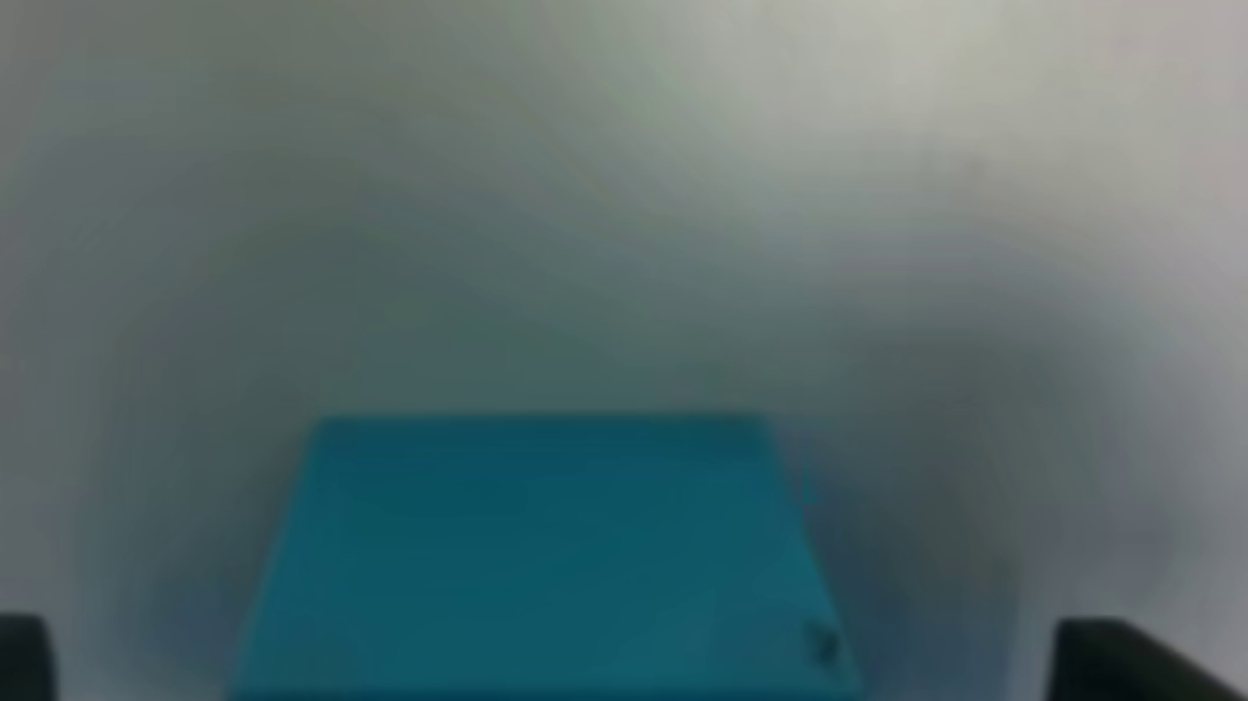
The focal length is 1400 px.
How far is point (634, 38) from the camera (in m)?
0.111
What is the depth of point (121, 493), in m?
0.128
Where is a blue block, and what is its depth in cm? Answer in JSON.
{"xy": [543, 648], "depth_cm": 9.3}
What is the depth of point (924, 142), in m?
0.115
